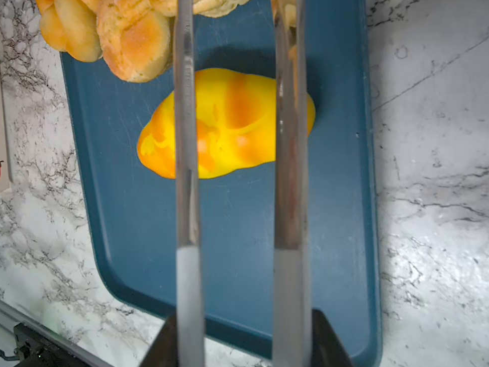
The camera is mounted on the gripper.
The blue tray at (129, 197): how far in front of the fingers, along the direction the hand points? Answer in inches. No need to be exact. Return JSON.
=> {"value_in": 7}
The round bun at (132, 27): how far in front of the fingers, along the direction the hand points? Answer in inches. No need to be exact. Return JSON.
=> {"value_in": 6}
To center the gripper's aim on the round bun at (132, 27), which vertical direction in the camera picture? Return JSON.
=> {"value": "up"}
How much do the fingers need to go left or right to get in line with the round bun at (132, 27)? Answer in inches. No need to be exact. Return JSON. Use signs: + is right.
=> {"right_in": -3}
